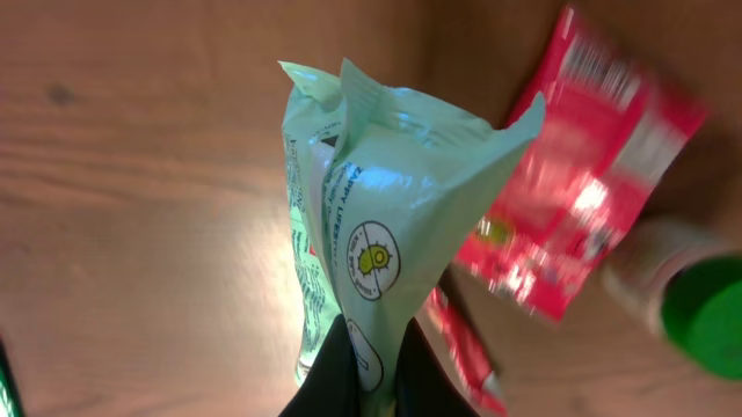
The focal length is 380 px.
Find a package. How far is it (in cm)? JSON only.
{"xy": [622, 122], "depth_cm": 20.3}
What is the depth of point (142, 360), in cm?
31.8
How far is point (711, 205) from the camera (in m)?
0.253
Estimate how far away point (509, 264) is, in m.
0.241
